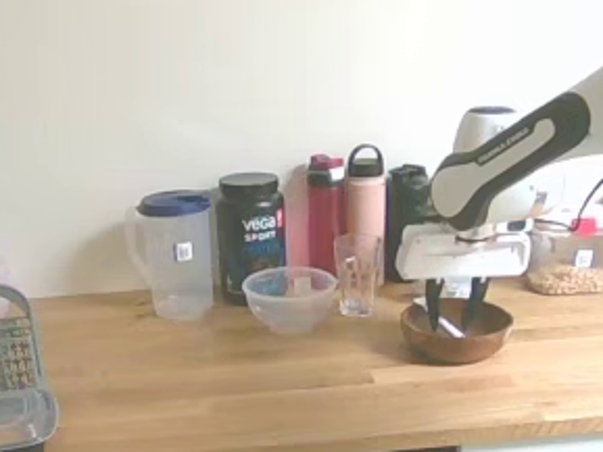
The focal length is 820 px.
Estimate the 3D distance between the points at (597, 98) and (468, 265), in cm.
38.6
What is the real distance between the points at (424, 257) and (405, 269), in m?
0.033
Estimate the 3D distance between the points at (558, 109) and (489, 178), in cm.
11.9
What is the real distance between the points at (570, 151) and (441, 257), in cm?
32.8
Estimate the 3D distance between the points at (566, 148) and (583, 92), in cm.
6.0
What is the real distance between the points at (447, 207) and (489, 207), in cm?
5.2
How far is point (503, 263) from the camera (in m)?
1.236
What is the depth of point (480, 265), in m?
1.232
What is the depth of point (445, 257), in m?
1.215
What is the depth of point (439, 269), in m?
1.224
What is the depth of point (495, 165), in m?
0.978
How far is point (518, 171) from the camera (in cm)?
95.3
